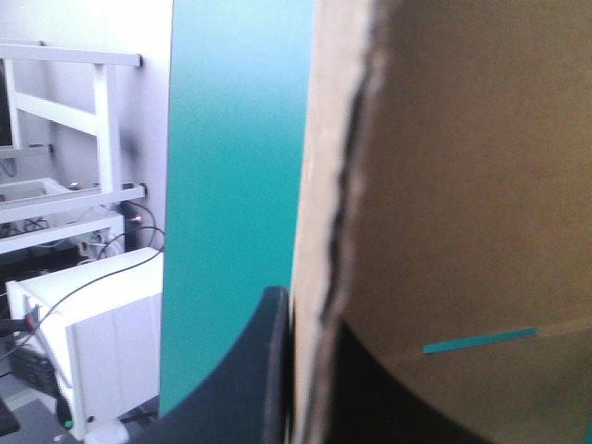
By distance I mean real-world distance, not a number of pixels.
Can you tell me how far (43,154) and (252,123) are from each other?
282.7 centimetres

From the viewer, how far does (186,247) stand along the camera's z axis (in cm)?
51.3

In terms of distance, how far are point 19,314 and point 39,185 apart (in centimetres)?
115.7

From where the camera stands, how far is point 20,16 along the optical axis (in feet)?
8.872

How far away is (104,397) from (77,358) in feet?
0.614

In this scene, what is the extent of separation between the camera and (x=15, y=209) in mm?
1838

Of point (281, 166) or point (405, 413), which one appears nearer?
point (405, 413)

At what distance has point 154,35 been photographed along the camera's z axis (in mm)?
1888

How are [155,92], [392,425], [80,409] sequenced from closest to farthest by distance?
[392,425]
[80,409]
[155,92]

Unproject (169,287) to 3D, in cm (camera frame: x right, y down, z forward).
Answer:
(-14.8, 10.7, 55.1)

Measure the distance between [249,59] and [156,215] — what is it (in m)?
1.780

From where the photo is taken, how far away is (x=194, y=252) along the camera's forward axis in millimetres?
503

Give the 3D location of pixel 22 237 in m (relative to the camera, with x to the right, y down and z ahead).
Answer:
(-1.111, 0.159, 1.902)

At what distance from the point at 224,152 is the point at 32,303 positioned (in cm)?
143.9

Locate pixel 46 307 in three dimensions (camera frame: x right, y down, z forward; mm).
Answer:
(-795, 353, 1494)

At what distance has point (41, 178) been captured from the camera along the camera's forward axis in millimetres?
2877

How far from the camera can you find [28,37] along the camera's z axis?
266.7 cm

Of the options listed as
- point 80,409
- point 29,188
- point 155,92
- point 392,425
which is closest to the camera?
point 392,425

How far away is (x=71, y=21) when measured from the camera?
2.307 metres

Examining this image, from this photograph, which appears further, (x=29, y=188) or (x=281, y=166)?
(x=29, y=188)

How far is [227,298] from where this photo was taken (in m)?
0.475

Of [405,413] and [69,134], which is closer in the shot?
[405,413]

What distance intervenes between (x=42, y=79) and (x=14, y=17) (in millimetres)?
468
